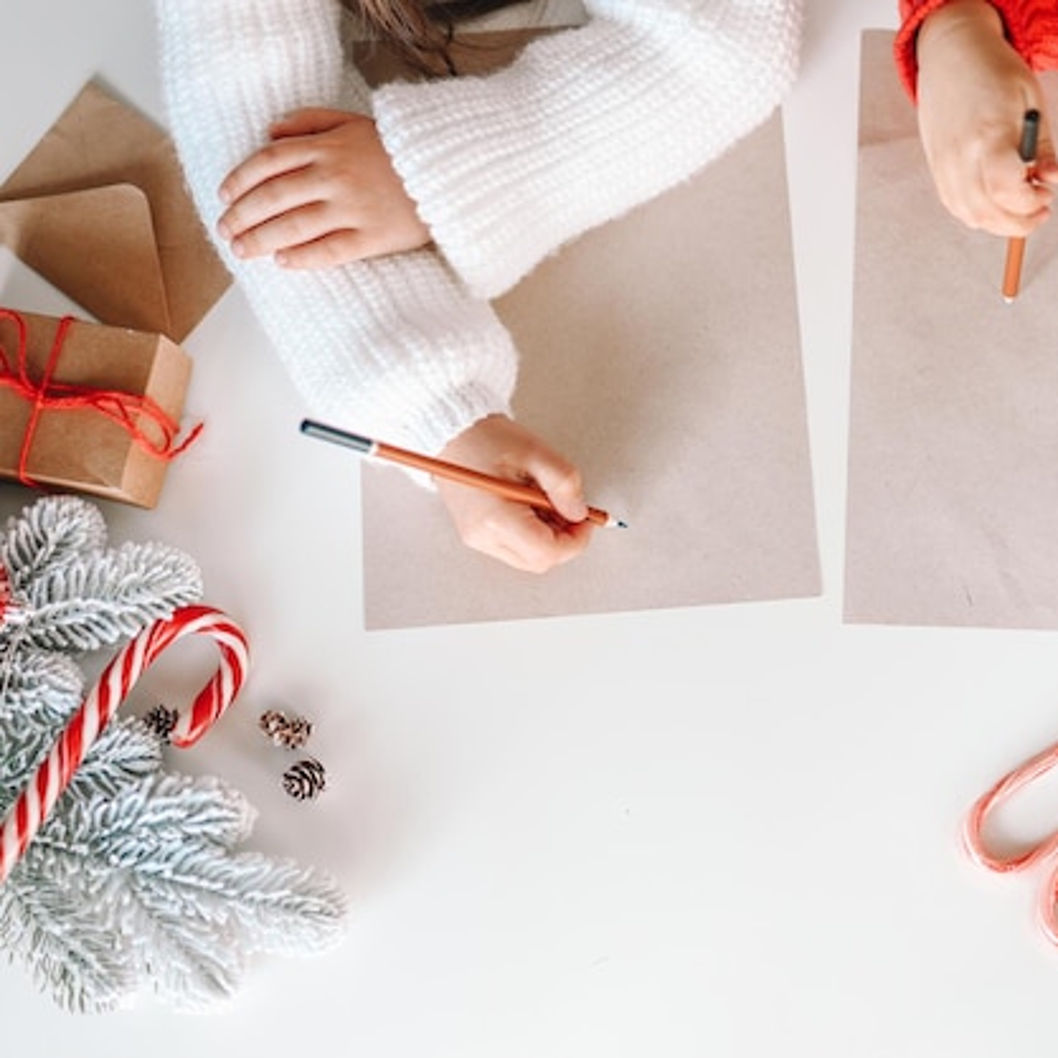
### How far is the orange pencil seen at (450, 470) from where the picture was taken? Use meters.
About 1.01 m.

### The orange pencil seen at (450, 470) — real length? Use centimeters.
Roughly 16 cm at its longest.

